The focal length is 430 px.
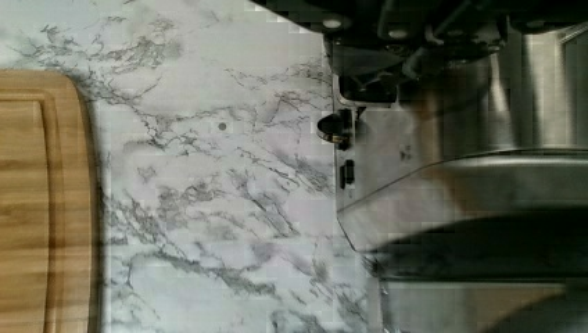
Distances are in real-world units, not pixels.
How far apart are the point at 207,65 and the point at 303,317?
0.670ft

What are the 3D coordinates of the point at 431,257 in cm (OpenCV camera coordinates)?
(10.0, 7.3, 32.8)

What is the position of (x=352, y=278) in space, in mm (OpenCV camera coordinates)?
(38, 85, 315)

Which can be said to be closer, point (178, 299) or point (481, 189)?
point (481, 189)

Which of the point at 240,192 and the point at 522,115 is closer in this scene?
the point at 522,115

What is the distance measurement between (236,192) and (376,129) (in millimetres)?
132

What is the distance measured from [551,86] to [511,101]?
0.016 m

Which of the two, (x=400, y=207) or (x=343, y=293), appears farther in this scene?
(x=343, y=293)

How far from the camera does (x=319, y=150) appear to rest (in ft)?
1.107

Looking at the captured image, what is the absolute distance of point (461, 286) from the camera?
7.32 inches

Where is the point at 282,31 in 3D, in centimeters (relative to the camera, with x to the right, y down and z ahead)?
(-1.5, -11.0, 35.9)

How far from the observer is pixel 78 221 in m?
0.278

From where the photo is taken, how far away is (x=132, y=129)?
1.041 ft

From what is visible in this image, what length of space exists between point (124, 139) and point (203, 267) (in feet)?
0.360

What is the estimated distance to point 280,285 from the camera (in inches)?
12.03

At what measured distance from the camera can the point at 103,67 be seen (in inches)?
12.85

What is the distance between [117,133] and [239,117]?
90 millimetres

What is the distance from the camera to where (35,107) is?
291mm

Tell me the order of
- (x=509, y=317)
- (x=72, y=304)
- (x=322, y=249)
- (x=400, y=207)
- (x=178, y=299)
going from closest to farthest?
1. (x=509, y=317)
2. (x=400, y=207)
3. (x=72, y=304)
4. (x=178, y=299)
5. (x=322, y=249)

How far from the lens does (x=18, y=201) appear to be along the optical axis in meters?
0.275

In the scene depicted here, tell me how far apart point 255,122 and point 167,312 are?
0.493ft

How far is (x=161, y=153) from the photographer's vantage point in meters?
0.316

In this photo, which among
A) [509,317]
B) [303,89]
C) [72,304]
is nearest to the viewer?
[509,317]
